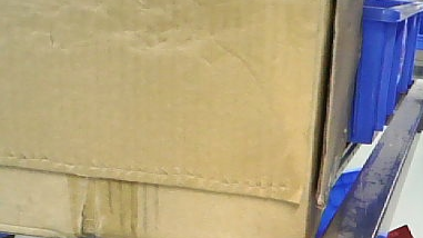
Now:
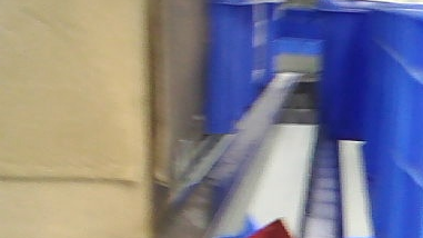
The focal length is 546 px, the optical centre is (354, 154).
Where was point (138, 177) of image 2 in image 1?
[302, 200]
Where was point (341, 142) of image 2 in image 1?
out of view
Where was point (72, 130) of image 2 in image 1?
[250, 154]
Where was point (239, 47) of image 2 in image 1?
[387, 62]
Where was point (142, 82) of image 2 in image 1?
[314, 116]
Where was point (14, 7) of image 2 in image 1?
[215, 42]
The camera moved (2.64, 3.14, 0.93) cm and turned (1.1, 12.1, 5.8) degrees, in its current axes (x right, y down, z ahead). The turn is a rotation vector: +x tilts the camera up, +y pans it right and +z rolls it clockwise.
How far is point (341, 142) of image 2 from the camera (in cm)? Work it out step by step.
Match in image 1: out of view, so can't triangulate
Estimated depth ≈ 68.8 cm
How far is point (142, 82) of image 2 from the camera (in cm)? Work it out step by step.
Match in image 1: (314, 116)
Lens distortion: small
With the camera's turn undone = (314, 116) rotated by (-1.1, -12.1, -5.8) degrees = (191, 136)
Disparity in y = 136 - 82 = 54 px
Pixels from centre = 136 - 154 = -18 px
Depth = (focal length · move down - pixels from centre · move ahead) / disparity = (546 · 3.14 - (-18) · 0.93) / 54 = (1714.44 - (-16.74)) / 54 = 1731.18 / 54 = 32.1 cm
